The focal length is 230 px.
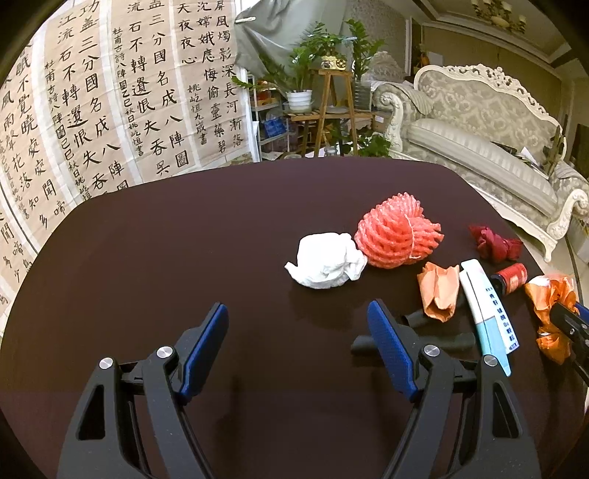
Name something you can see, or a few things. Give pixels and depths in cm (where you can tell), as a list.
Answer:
- white tissue wad (326,260): 14.3 cm
- orange foam net (398,230)

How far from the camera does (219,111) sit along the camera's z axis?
0.881 m

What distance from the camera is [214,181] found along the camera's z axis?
29.5cm

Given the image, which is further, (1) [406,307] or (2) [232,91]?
(2) [232,91]

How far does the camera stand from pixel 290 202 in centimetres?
24.5

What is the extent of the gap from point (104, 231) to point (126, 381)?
288 mm

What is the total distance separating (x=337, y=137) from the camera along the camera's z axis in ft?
4.377

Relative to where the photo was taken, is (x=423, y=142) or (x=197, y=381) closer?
(x=197, y=381)

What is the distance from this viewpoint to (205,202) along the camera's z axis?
25.6 cm

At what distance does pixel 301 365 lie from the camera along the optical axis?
0.406ft

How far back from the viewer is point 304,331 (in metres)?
0.140

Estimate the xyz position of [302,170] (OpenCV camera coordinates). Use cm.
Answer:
(0.7, -10.8, 30.2)

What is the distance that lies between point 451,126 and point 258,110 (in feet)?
4.433

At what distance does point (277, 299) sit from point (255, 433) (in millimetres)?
94

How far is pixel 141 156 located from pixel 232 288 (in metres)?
0.935

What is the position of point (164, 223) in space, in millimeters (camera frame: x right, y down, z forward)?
(-156, -29, 233)

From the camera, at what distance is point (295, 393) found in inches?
4.37

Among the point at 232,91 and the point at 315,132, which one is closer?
the point at 232,91
